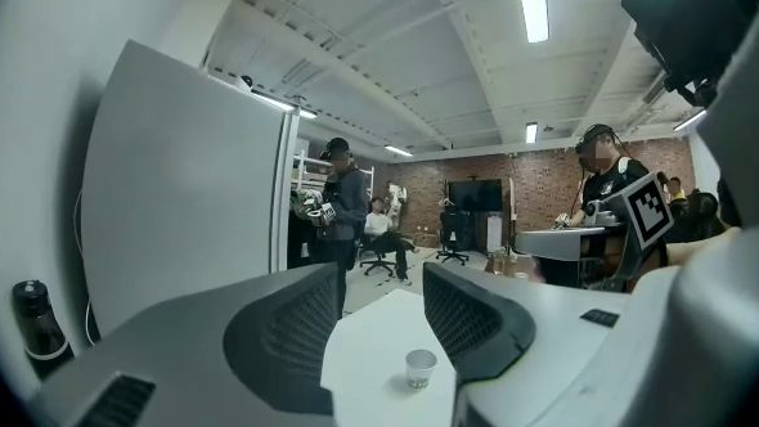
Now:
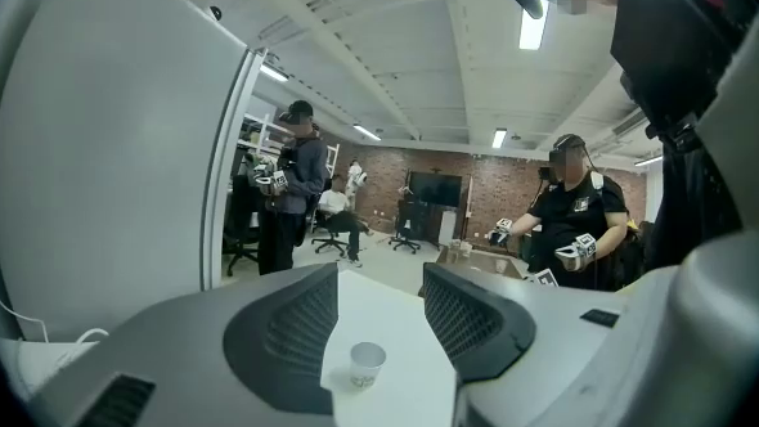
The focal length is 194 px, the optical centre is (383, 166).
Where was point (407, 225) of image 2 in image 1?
[452, 237]
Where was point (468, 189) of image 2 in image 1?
[510, 190]
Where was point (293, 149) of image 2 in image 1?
[336, 182]
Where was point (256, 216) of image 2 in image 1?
[306, 247]
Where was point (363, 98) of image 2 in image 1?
[389, 119]
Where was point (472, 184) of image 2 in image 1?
[513, 184]
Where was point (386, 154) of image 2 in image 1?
[421, 169]
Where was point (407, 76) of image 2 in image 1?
[427, 91]
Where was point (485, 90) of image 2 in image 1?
[506, 88]
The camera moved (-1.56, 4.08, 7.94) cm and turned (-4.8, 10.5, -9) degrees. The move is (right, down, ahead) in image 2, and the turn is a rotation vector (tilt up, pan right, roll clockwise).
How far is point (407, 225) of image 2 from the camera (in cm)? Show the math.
In image 1: (452, 237)
Lens distortion: small
Corrected for the turn = (452, 237) rotated by (4.8, -10.5, 9) degrees = (403, 223)
Shift in x = 403 - 407 = -4 px, too small to triangulate
Depth by eye ~ 381.8 cm
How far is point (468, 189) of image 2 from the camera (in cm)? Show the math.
In image 1: (510, 190)
Lens distortion: too large to triangulate
Depth by eye ~ 478.1 cm
